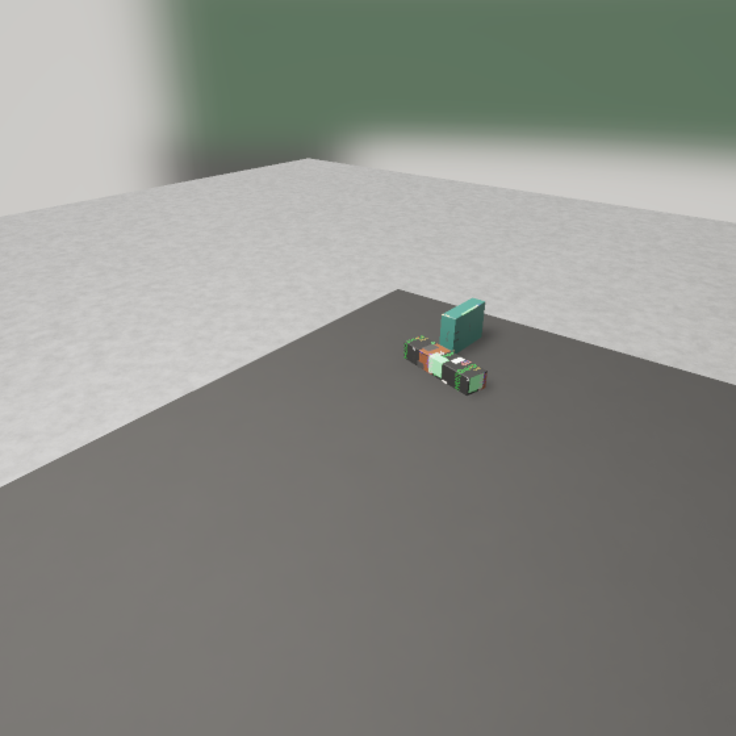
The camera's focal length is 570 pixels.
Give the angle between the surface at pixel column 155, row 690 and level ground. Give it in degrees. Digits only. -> 0
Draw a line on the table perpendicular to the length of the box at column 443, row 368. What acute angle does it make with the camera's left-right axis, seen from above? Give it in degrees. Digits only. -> 37
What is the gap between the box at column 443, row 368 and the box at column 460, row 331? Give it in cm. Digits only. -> 2
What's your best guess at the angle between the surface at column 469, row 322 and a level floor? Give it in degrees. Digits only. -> 90
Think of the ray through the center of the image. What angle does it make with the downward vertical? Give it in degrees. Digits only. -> 61
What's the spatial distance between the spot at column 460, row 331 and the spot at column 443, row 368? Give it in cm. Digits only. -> 9
